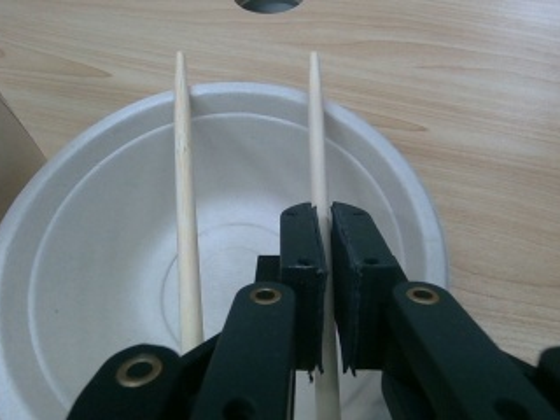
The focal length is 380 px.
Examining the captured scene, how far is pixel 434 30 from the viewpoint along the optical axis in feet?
0.767

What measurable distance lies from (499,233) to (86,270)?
0.166 m

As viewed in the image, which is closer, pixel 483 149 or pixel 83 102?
pixel 483 149

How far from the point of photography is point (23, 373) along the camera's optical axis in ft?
0.323

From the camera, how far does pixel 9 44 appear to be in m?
0.241

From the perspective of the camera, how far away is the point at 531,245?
0.520 feet

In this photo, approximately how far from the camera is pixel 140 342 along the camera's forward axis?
0.466ft

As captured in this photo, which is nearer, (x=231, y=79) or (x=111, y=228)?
(x=111, y=228)

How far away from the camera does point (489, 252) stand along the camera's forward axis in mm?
158

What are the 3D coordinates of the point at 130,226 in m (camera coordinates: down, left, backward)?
(0.007, 0.059, -0.152)

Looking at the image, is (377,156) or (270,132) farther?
(270,132)

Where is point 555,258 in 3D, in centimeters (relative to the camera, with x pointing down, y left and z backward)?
(2.0, -11.6, -15.5)

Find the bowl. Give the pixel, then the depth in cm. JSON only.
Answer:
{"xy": [77, 263], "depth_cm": 13.2}

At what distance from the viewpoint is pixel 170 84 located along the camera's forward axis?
0.712ft

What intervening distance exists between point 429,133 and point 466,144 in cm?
1.9

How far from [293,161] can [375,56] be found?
0.356ft

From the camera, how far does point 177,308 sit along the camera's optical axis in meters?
0.150

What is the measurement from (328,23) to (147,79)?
0.117m
